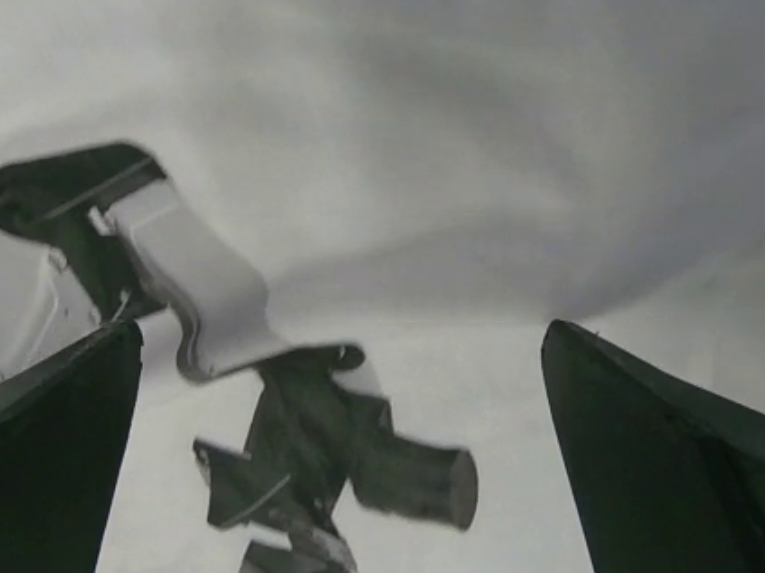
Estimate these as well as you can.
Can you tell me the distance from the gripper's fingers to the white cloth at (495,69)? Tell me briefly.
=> 6.3 cm away.
